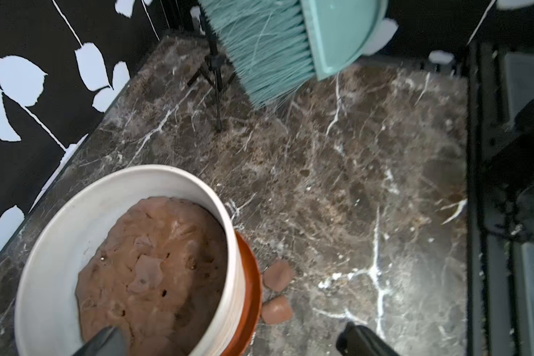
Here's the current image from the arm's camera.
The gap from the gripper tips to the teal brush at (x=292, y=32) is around 19.5 cm.
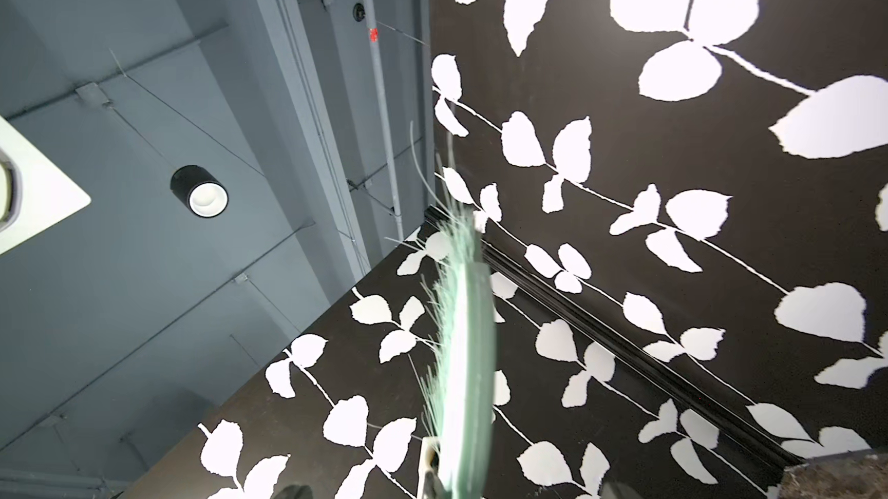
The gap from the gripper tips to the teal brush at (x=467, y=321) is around 4.7 cm.
